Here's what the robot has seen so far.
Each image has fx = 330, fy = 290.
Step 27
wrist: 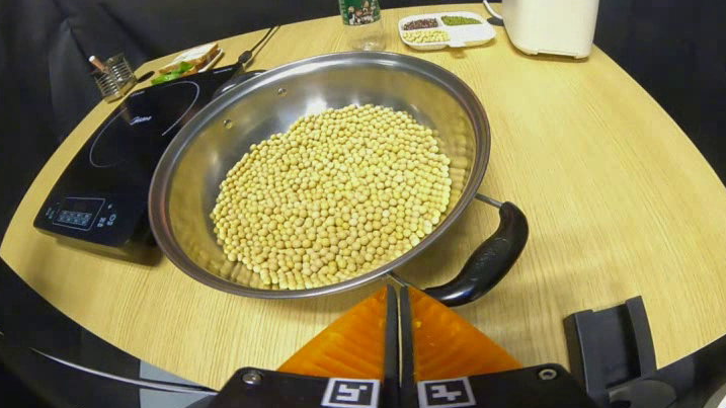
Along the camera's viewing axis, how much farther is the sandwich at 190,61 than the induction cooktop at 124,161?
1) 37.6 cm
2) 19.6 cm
2) 19.6 cm
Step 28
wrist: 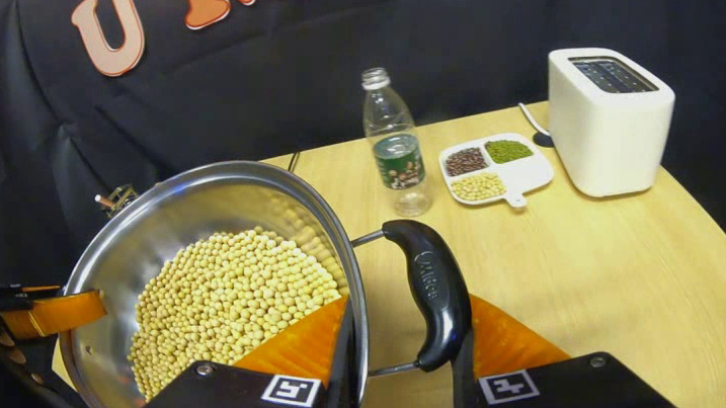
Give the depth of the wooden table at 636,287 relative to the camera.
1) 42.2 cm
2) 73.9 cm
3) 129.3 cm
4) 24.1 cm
4) 24.1 cm
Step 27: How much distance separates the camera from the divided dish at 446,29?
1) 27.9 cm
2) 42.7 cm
2) 42.7 cm
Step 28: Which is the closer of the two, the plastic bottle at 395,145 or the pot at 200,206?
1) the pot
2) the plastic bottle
1) the pot
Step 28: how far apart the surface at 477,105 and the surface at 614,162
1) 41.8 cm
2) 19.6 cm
1) 41.8 cm
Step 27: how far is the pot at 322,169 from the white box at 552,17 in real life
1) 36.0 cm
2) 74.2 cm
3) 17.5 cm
1) 36.0 cm
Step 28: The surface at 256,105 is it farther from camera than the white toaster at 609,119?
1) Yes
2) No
1) Yes
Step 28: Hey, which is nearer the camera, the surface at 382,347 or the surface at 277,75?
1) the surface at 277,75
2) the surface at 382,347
2) the surface at 382,347
